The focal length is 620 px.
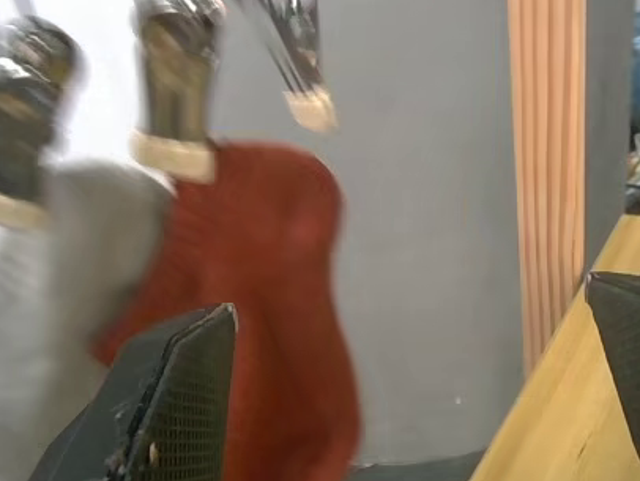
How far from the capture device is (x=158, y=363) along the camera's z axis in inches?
3.05

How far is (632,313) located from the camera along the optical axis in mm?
88

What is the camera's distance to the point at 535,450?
0.300m

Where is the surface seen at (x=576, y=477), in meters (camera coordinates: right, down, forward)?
(0.122, 0.113, 0.281)

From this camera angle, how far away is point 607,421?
1.002ft

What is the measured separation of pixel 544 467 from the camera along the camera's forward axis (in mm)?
290

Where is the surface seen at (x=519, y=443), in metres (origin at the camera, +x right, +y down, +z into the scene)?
(0.103, 0.105, 0.306)

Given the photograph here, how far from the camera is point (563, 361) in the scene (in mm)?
355

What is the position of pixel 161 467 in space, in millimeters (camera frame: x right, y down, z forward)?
(-18, 26, 70)

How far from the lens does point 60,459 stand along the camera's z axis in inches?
2.59

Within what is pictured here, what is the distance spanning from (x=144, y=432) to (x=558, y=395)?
1.018 feet

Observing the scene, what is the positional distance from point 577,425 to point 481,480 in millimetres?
61

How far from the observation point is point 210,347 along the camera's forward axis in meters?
0.093

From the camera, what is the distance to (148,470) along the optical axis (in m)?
0.067
